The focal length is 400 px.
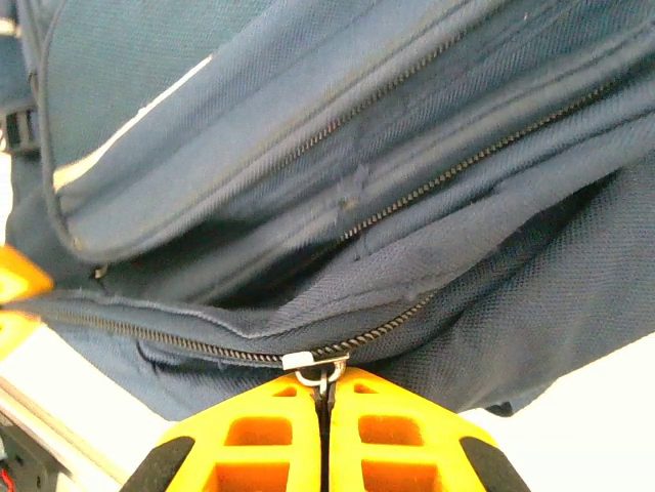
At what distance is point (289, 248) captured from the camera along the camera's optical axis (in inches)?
4.57

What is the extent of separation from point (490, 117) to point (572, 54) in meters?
0.021

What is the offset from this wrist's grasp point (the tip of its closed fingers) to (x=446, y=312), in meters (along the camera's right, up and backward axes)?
(0.030, 0.018, -0.011)

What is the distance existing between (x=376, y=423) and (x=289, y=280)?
57mm

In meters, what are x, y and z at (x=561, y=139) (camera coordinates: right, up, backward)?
(0.053, 0.024, -0.090)

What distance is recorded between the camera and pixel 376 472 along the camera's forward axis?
59 millimetres

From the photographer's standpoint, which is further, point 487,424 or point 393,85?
point 487,424

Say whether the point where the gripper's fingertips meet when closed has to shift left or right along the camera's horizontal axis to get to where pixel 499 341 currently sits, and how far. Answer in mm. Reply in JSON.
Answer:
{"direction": "right", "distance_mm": 43}

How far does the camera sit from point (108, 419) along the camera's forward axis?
306 millimetres

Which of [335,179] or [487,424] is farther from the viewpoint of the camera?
[487,424]

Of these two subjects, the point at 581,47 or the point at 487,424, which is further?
the point at 487,424

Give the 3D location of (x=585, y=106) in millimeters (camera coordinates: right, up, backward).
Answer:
(58, 31, -89)

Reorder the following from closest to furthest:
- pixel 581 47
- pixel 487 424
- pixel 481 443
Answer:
pixel 481 443 → pixel 581 47 → pixel 487 424

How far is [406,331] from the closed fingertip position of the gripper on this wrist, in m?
0.025

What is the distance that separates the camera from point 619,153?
0.087 meters

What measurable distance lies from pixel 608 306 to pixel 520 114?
5.3cm

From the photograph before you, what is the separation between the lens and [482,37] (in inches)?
3.57

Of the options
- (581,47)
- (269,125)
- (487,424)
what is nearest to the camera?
(581,47)

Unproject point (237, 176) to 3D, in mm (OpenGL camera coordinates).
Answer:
(-29, 21, -125)

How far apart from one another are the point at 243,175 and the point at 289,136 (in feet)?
0.066

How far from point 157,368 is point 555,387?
0.151 m

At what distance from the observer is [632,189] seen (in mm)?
94

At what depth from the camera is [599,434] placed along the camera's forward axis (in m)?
0.153

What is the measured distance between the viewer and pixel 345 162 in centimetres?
10.8

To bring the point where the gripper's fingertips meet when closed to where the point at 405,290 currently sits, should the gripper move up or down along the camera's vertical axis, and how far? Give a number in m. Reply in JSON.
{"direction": "up", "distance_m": 0.025}

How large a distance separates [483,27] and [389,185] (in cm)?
4.1

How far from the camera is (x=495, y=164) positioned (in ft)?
0.313
